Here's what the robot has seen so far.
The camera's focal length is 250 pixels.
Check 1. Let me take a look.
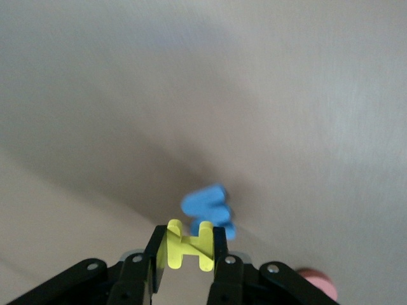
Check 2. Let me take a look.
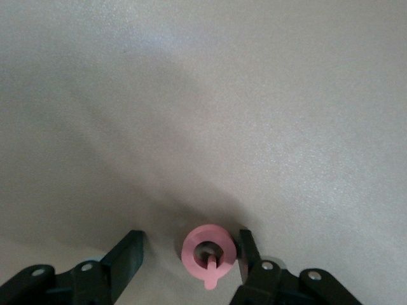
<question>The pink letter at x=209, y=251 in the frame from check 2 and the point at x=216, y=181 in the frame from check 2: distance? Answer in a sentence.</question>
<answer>Taking depth into account, the pink letter at x=209, y=251 in the frame from check 2 and the point at x=216, y=181 in the frame from check 2 are 1.7 inches apart.</answer>
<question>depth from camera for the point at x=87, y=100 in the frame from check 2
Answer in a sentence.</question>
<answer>The estimated depth of the point at x=87, y=100 in the frame from check 2 from the camera is 5.3 inches.</answer>
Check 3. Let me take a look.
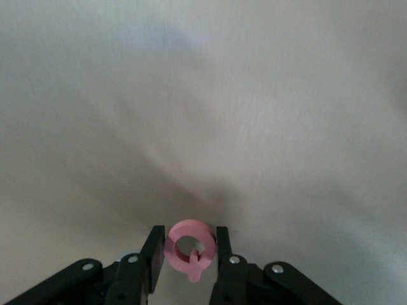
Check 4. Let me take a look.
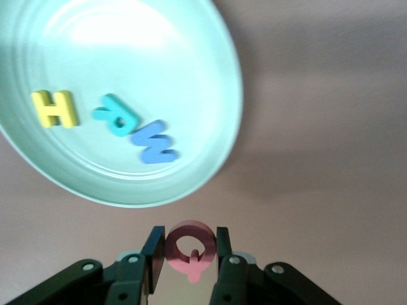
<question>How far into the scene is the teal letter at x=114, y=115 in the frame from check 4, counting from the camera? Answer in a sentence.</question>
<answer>The teal letter at x=114, y=115 in the frame from check 4 is at a depth of 8.0 inches.</answer>
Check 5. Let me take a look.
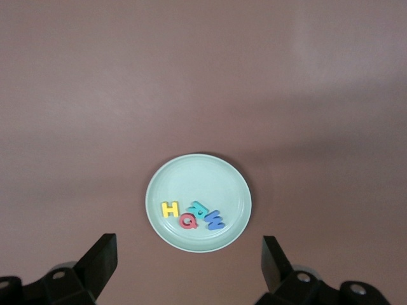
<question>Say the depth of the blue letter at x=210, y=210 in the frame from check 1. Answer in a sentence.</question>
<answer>The camera is separated from the blue letter at x=210, y=210 in the frame from check 1 by 6.7 inches.</answer>
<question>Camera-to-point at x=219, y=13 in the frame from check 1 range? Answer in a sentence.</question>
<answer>The scene depth at the point at x=219, y=13 in the frame from check 1 is 5.5 inches.</answer>
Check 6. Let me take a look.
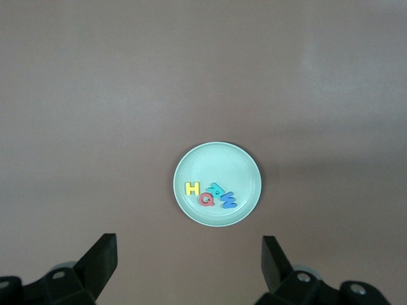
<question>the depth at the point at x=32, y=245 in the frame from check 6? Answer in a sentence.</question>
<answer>The point at x=32, y=245 in the frame from check 6 appears at a camera distance of 24.6 inches.</answer>
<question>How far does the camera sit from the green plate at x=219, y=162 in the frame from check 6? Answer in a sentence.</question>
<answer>The green plate at x=219, y=162 in the frame from check 6 sits 22.6 inches from the camera.</answer>
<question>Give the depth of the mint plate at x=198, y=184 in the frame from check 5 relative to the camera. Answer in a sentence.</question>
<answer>The mint plate at x=198, y=184 in the frame from check 5 sits 18.9 inches from the camera.</answer>
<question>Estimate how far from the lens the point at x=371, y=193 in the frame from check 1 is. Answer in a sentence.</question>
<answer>Measured from the camera, the point at x=371, y=193 in the frame from check 1 is 6.1 inches away.</answer>
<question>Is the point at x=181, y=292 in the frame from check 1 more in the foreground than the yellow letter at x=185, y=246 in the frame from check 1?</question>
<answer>No.</answer>
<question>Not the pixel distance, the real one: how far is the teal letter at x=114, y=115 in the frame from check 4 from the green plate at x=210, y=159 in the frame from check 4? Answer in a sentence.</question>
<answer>Between the teal letter at x=114, y=115 in the frame from check 4 and the green plate at x=210, y=159 in the frame from check 4, the distance is 3.4 inches.</answer>
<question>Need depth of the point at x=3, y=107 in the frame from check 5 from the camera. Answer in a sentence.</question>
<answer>The scene depth at the point at x=3, y=107 in the frame from check 5 is 18.0 inches.</answer>
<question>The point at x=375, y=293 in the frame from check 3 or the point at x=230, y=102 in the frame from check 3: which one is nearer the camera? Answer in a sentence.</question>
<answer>Looking at the point at x=375, y=293 in the frame from check 3 and the point at x=230, y=102 in the frame from check 3, the camera sits closer to the point at x=230, y=102 in the frame from check 3.</answer>
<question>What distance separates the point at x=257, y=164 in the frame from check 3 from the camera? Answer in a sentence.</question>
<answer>The picture puts the point at x=257, y=164 in the frame from check 3 at a depth of 6.4 inches.</answer>
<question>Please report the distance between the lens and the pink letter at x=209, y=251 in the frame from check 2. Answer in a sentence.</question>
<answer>Looking through the camera, the pink letter at x=209, y=251 in the frame from check 2 is about 5.8 inches away.</answer>
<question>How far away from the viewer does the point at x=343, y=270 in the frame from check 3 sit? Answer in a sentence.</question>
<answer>In camera coordinates, the point at x=343, y=270 in the frame from check 3 has a depth of 6.9 inches.</answer>
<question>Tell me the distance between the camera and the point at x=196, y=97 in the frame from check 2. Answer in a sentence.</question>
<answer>The point at x=196, y=97 in the frame from check 2 is at a depth of 5.4 inches.</answer>
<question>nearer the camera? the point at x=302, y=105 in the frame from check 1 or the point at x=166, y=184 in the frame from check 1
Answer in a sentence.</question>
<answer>For the point at x=302, y=105 in the frame from check 1 versus the point at x=166, y=184 in the frame from check 1, closer to the camera is the point at x=302, y=105 in the frame from check 1.</answer>
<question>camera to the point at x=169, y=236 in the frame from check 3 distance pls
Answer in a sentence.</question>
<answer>The estimated depth of the point at x=169, y=236 in the frame from check 3 from the camera is 5.6 inches.</answer>
